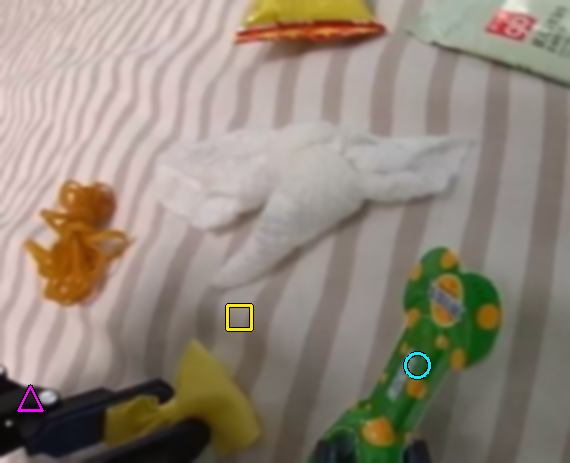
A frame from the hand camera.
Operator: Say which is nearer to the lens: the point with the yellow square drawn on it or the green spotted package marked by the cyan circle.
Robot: the green spotted package marked by the cyan circle
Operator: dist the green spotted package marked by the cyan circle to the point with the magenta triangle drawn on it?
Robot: 12.6 cm
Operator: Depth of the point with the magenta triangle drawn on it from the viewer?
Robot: 14.0 cm
